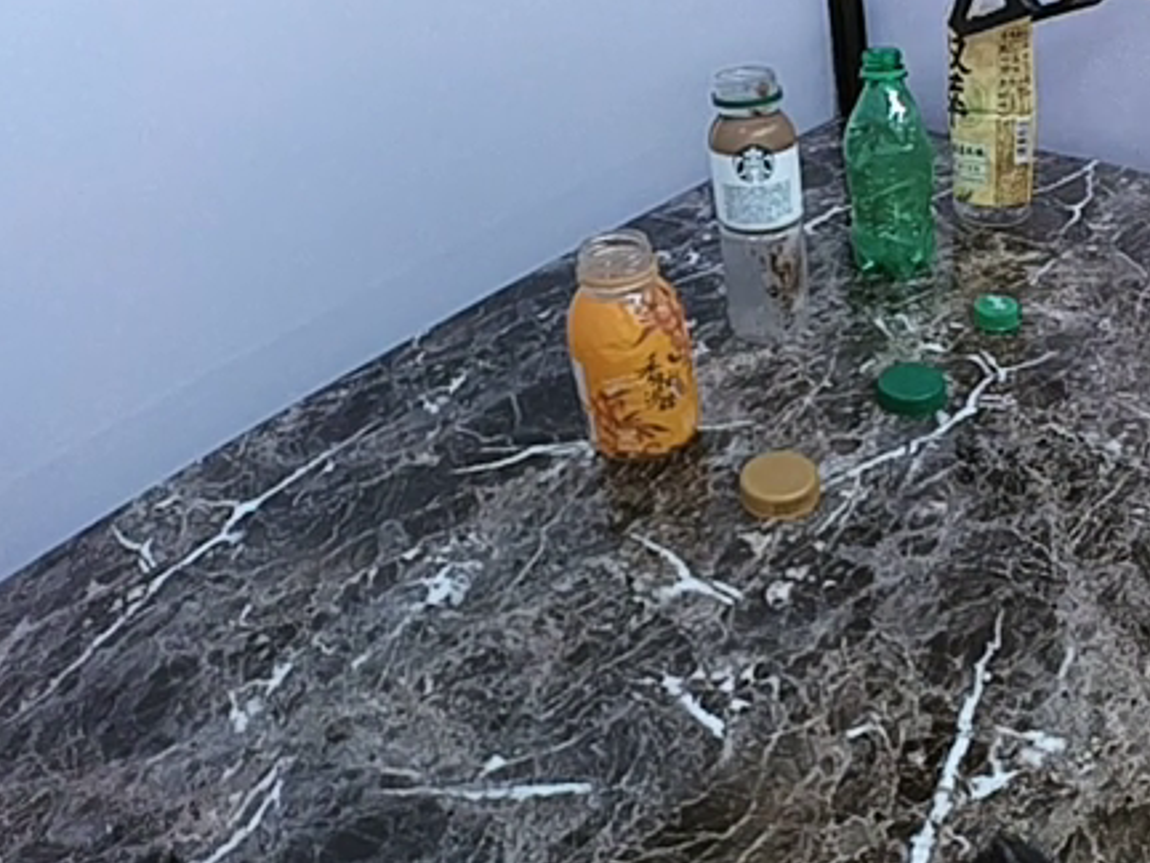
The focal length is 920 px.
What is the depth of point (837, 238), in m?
0.677
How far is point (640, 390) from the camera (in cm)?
45.8
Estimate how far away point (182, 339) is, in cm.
58.9
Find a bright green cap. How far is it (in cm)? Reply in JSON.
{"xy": [999, 310], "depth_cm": 52.8}
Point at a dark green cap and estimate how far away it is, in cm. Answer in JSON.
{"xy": [911, 384], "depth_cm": 48.2}
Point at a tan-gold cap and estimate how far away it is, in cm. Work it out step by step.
Location: (778, 486)
Edges: (738, 486), (818, 486)
Size in pixels = 818 - 738 = 80 px
Actual size ≈ 3.9 cm
Distance = focal length * actual size / size in pixels = 920 * 3.9 / 80 = 44.9 cm
